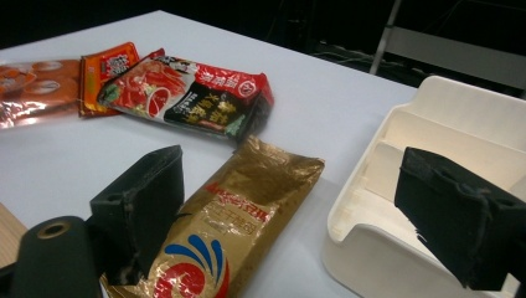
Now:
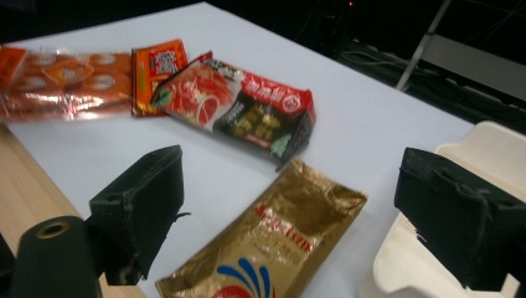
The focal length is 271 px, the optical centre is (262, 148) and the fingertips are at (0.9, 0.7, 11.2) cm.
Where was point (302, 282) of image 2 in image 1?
[259, 252]
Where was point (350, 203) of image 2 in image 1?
[308, 170]
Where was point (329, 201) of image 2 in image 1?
[288, 173]
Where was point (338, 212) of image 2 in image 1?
[296, 181]
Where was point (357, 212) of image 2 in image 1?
[316, 179]
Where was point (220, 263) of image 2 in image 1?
[168, 243]
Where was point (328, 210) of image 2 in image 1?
[286, 180]
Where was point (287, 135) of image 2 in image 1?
[241, 116]
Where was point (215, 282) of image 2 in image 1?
[162, 263]
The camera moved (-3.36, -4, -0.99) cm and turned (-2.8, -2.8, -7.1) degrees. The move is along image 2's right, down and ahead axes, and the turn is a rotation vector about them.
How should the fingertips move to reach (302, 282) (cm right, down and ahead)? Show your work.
Match in image 1: (259, 252)
Lens distortion: small
Without the rotation = (259, 252) rotated by (2.8, 2.8, 7.1) degrees = (260, 237)
Disparity in y = 237 - 282 = -45 px
Pixels from centre = 237 - 148 = 89 px
Depth = (focal length × move down - pixels from centre × move ahead) / disparity = (271 × (-4) - 89 × (-0.99)) / (-45) = (-1084 - (-88.11)) / (-45) = -995.89 / (-45) = 22.1 cm
Right of the camera = (x - centre x) × depth / focal length = (302 - 262) × 22.1 / 271 = 3.3 cm
Down from the camera = (y - centre y) × depth / focal length = (282 - 148) × 22.1 / 271 = 10.9 cm
From the fingertips = (right, down, depth) - fingertips = (3.3, 10.9, 22.1) - (0.9, 0.7, 11.2) = (2.4, 10.2, 10.9) cm
Is that point where the fingertips would close? no
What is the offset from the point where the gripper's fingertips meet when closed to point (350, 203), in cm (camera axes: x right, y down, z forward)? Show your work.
Match in image 1: (308, 170)
Lens distortion: small
Without the rotation = (308, 170) rotated by (2.8, 2.8, 7.1) degrees = (319, 163)
Disparity in y = 163 - 203 = -40 px
Pixels from centre = 163 - 148 = 15 px
Depth = (focal length × move down - pixels from centre × move ahead) / disparity = (271 × (-4) - 15 × (-0.99)) / (-40) = (-1084 - (-14.85)) / (-40) = -1069.15 / (-40) = 26.7 cm
Right of the camera = (x - centre x) × depth / focal length = (350 - 262) × 26.7 / 271 = 8.7 cm
Down from the camera = (y - centre y) × depth / focal length = (203 - 148) × 26.7 / 271 = 5.4 cm
From the fingertips = (right, down, depth) - fingertips = (8.7, 5.4, 26.7) - (0.9, 0.7, 11.2) = (7.8, 4.7, 15.5) cm
Is that point where the fingertips would close? no
